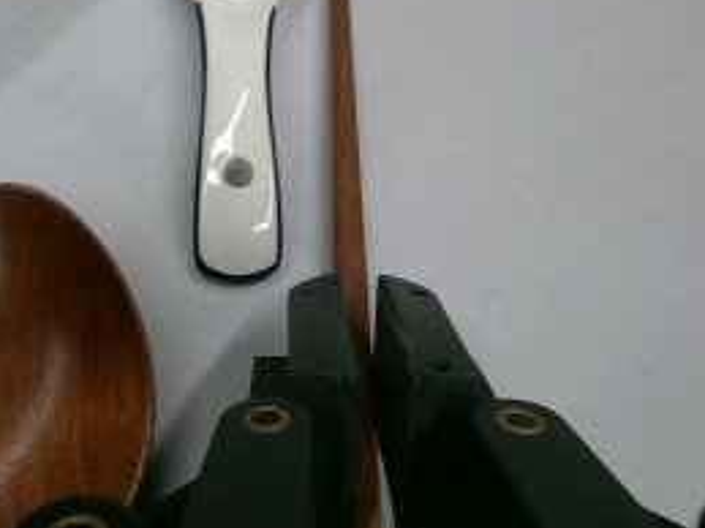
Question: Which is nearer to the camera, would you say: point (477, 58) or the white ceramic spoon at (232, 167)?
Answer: The white ceramic spoon at (232, 167) is nearer.

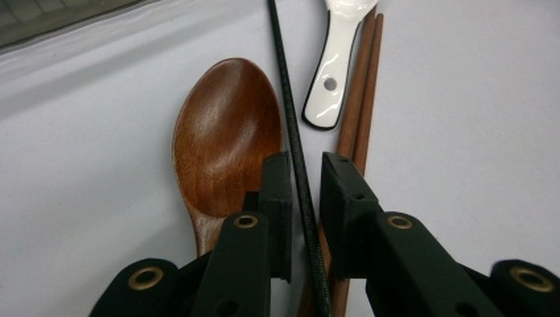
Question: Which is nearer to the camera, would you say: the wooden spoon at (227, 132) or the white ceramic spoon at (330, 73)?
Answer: The wooden spoon is nearer.

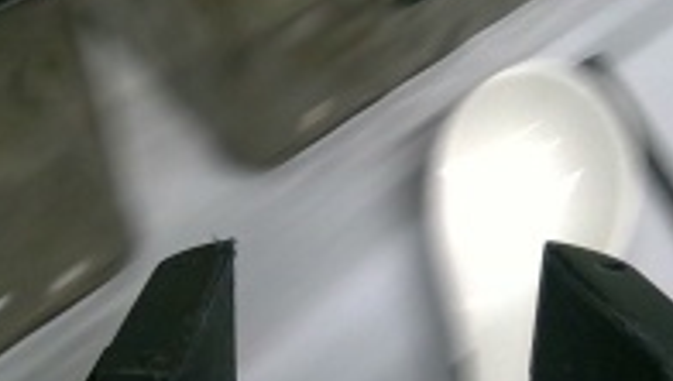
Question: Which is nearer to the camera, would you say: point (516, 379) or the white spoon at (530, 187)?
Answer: Point (516, 379) is nearer.

